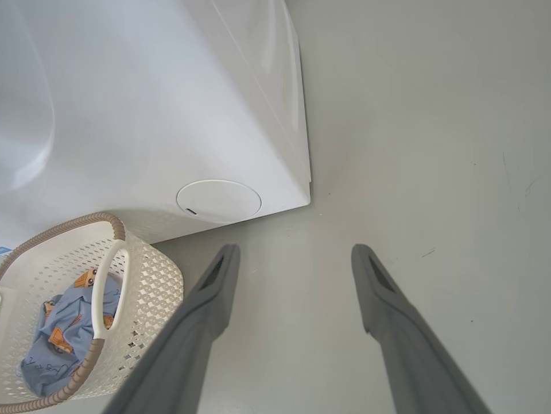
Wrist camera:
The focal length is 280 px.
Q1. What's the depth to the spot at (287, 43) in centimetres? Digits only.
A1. 44.7

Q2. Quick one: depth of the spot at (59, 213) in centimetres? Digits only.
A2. 38.1

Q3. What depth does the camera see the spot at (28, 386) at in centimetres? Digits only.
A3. 36.1

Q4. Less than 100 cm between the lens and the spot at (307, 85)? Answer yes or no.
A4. Yes.

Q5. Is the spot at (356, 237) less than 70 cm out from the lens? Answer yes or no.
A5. Yes.

